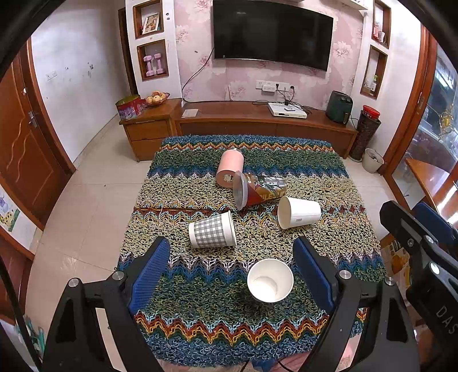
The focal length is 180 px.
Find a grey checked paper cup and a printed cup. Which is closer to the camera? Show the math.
Grey checked paper cup: at (212, 231), depth: about 31.3 cm
Printed cup: at (252, 189), depth: about 36.8 cm
Depths: 31.3 < 36.8
Closer: grey checked paper cup
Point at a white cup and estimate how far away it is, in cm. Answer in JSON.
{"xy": [294, 212], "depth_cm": 33.5}
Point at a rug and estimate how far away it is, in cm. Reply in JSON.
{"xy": [202, 318], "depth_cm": 25.9}
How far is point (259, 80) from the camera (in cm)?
141.1
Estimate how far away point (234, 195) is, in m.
0.423
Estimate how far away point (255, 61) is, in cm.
126.8
